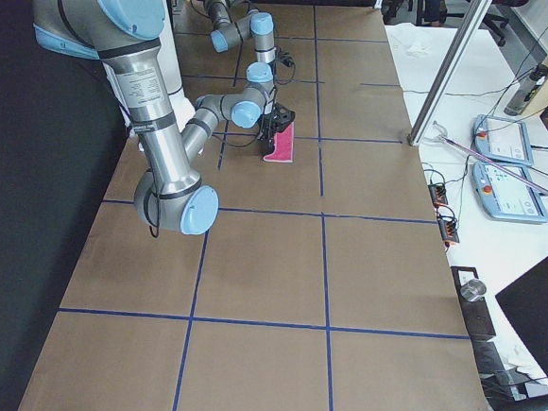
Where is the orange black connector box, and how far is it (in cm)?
(437, 192), 137.4 cm
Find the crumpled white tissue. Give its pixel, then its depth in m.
(416, 50), 2.038 m
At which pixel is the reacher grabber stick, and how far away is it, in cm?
(443, 137), 159.5 cm
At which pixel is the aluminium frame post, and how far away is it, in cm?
(471, 14), 102.0 cm
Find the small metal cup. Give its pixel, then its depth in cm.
(472, 290), 107.9 cm
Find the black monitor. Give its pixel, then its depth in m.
(530, 304), 0.890 m
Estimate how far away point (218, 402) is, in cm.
89.5
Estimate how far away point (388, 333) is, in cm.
99.7
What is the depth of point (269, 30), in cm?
122.6
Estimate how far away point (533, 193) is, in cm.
138.9
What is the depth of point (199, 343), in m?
0.981
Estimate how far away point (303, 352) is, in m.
0.968
